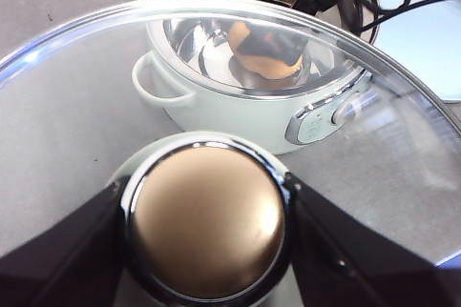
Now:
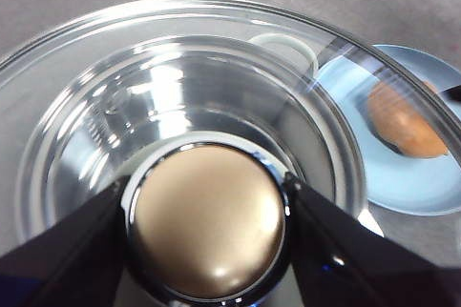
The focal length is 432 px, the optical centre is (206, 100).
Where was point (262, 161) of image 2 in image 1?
moved
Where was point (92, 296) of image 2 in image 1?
on the gripper
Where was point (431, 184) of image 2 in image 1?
[448, 87]
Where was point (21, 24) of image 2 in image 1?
out of view
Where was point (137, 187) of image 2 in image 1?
moved
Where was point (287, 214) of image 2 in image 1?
moved
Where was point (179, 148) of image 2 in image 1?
moved
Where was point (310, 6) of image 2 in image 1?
out of view
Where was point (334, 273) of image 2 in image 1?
on the gripper
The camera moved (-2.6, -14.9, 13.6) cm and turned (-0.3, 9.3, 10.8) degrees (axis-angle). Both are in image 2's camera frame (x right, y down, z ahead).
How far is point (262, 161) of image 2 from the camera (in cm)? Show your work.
Match in image 1: it moved, so can't triangulate
Estimated depth ≈ 10.9 cm
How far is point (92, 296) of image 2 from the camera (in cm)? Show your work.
Match in image 1: it moves with the camera, so can't triangulate
Estimated depth ≈ 9.4 cm
